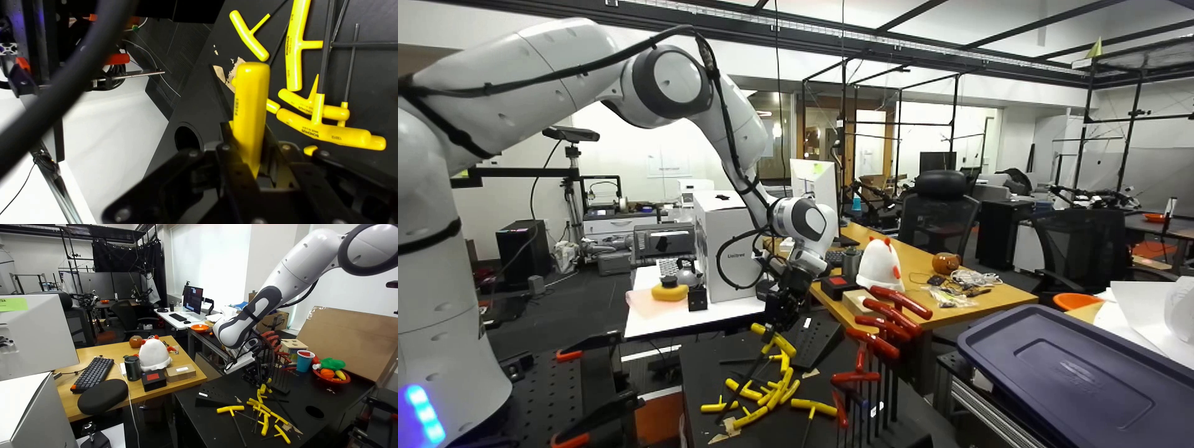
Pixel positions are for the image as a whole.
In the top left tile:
Please tell me the depth of the yellow T-handle key at [250, 102] as seen from the camera. Use meters. Digits only.
0.134
Less than 0.2 m between the lens and the desk at [199, 99]? (yes/no)
No
2.4 m — is the surface at [155, 76] closer than that to the camera? (yes/no)
Yes
camera to the surface at [364, 22] longer than camera to the surface at [277, 23]? (yes/no)
No
Depth reading at the surface at [295, 13]? Use meters. Digits only.
0.246
is the surface at [280, 208] behind the surface at [72, 177] depth-wise
(yes/no)
No
Distance from the desk at [199, 99] to the yellow T-handle key at [250, 102]? Use meters. Digits only.
0.267
